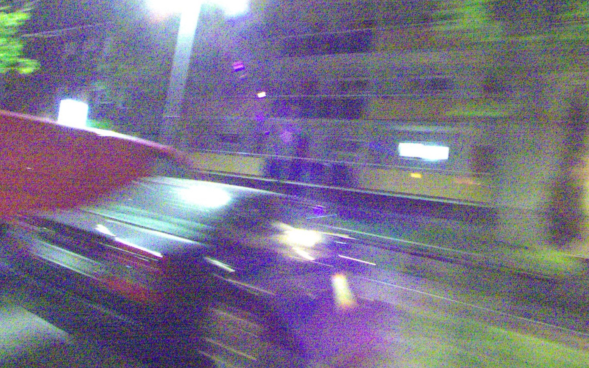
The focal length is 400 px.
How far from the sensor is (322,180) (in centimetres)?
1699

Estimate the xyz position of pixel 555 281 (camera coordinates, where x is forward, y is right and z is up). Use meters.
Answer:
(7.94, 5.15, -1.85)

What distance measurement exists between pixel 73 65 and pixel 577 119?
88.7 ft

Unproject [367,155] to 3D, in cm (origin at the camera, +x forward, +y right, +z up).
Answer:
(1750, 323, 121)

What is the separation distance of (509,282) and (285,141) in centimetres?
1293

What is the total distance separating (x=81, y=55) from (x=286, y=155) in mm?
15902

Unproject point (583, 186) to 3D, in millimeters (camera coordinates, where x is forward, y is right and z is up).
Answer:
(10494, 7533, -45)

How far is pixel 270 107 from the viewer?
61.2 ft

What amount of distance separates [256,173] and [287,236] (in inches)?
586

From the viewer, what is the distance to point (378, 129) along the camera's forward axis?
55.9 feet

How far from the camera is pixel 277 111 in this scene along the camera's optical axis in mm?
18448

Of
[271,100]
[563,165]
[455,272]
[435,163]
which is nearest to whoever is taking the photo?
[455,272]

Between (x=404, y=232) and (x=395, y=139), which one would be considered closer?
(x=404, y=232)

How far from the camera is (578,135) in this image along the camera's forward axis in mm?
10680

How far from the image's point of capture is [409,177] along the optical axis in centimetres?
1525

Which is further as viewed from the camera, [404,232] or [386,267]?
[404,232]

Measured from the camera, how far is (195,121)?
21.0 metres

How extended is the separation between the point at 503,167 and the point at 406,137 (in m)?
14.2

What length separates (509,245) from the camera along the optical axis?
9.94ft

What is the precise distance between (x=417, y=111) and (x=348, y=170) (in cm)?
351

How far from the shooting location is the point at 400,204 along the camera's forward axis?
55.5ft

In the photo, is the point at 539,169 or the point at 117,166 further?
the point at 539,169

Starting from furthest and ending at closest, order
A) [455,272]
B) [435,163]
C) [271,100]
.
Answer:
1. [271,100]
2. [435,163]
3. [455,272]
